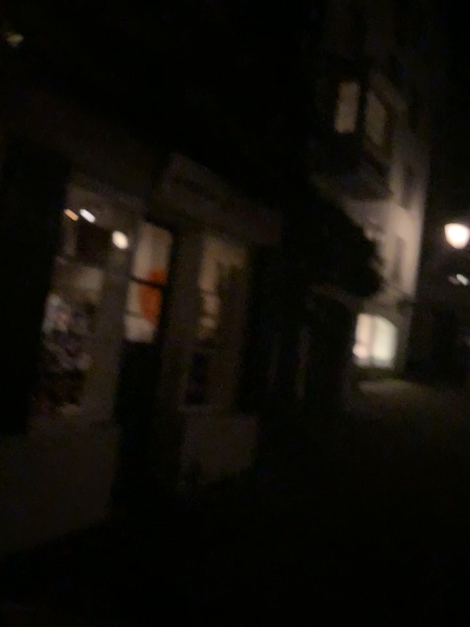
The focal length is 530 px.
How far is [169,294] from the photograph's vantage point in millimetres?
4723

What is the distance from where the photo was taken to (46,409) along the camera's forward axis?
3.49 meters

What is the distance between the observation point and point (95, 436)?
3.84 m

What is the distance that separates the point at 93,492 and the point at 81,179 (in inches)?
86.2

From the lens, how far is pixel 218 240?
188 inches

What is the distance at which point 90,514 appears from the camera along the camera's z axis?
3766mm

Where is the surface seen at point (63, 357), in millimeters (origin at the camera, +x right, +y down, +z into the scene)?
(-1217, 363, 3787)

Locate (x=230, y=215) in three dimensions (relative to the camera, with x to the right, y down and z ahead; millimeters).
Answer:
(-36, -811, 4723)

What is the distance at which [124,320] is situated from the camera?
4.28m

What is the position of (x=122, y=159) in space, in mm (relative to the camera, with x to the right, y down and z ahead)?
(-786, -1037, 3730)

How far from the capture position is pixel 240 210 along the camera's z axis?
15.6 feet

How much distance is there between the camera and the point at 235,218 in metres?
4.78

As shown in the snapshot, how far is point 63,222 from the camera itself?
11.1 ft

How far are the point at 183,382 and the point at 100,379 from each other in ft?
3.06
